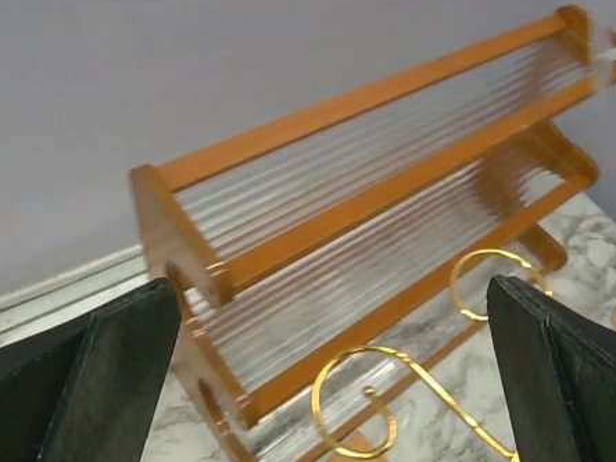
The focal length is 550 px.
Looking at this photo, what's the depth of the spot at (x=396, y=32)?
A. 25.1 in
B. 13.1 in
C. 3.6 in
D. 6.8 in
A. 25.1 in
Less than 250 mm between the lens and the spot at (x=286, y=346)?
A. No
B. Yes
A. No
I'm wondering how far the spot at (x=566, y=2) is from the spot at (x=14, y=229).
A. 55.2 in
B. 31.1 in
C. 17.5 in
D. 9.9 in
B. 31.1 in
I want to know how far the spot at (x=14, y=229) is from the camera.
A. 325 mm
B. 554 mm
B. 554 mm
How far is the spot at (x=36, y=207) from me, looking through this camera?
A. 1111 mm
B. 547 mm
B. 547 mm
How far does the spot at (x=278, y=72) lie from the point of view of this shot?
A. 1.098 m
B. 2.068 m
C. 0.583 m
C. 0.583 m
